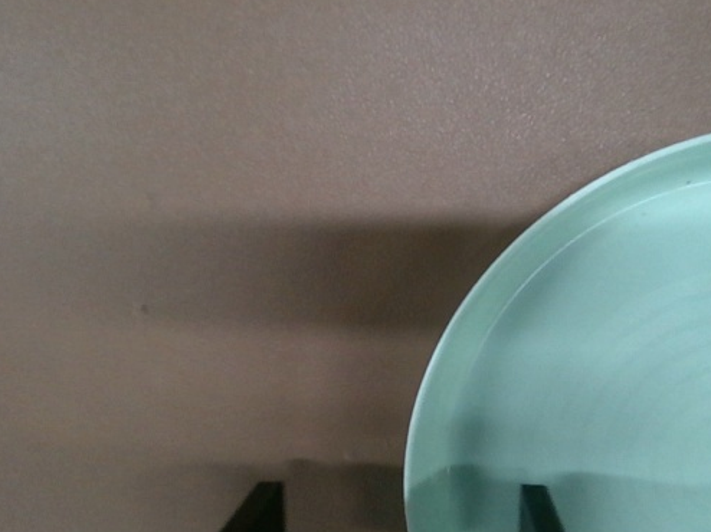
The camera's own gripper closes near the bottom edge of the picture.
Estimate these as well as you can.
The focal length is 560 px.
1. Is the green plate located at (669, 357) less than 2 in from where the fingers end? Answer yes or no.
No.
